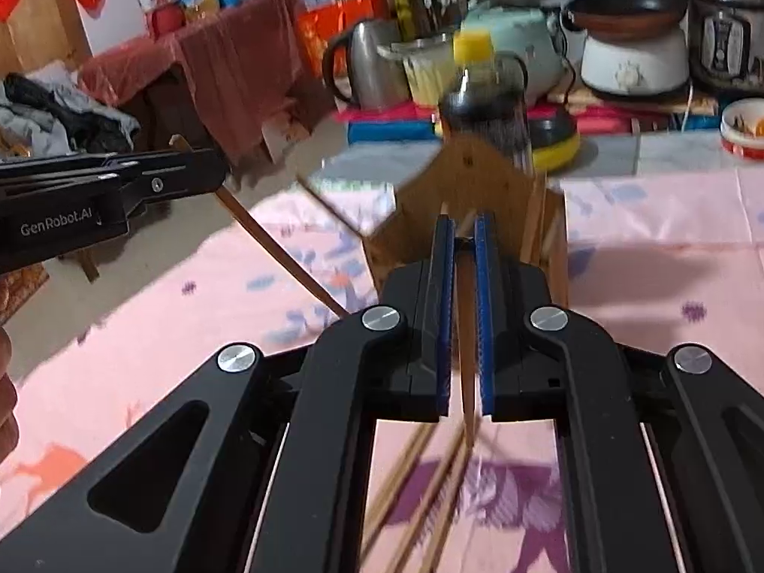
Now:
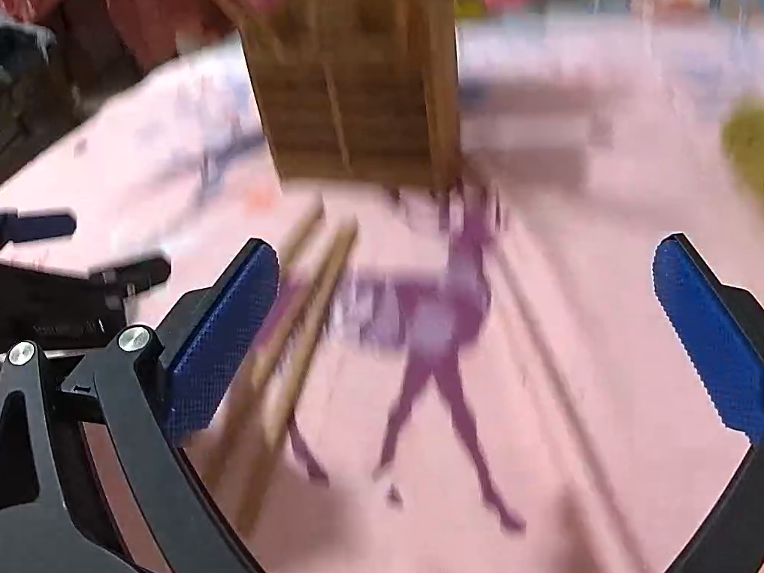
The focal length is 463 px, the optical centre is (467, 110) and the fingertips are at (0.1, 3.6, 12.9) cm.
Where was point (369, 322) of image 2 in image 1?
[493, 502]
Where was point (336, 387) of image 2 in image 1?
[468, 555]
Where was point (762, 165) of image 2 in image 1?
out of view
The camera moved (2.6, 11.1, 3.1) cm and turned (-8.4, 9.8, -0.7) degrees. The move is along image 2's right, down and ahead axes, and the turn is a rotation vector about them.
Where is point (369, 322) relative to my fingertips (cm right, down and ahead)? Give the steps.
Match in image 1: (493, 502)
Lens distortion: too large to triangulate
Estimated depth: about 22.7 cm
Right of the camera: about -5.3 cm
Down from the camera: about 11.4 cm
From the fingertips = (right, down, depth) - fingertips = (-5.3, 11.4, 22.7) - (0.1, 3.6, 12.9) = (-5.4, 7.8, 9.8) cm
Would closing now pinch that exact spot? no
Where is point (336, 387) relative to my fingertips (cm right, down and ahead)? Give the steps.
Match in image 1: (468, 555)
Lens distortion: too large to triangulate
Estimated depth: about 19.0 cm
Right of the camera: about -6.3 cm
Down from the camera: about 13.5 cm
From the fingertips = (right, down, depth) - fingertips = (-6.3, 13.5, 19.0) - (0.1, 3.6, 12.9) = (-6.4, 9.9, 6.1) cm
Would closing now pinch that exact spot? no
